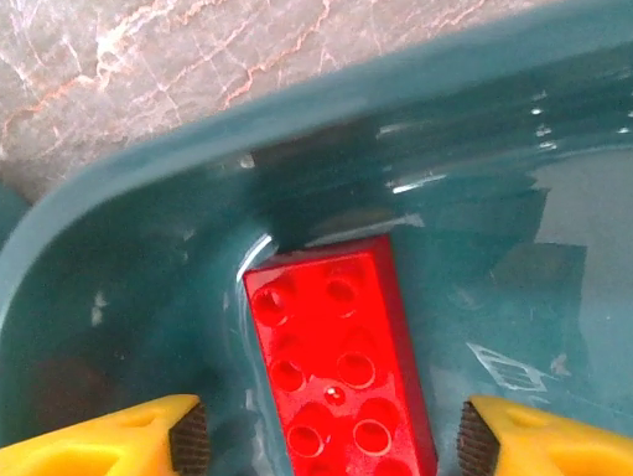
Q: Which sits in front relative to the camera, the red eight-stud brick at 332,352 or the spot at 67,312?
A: spot at 67,312
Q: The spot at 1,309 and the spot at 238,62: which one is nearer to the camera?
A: spot at 1,309
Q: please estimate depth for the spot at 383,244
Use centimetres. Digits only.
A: 11.2
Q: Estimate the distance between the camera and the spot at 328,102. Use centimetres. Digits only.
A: 5.4
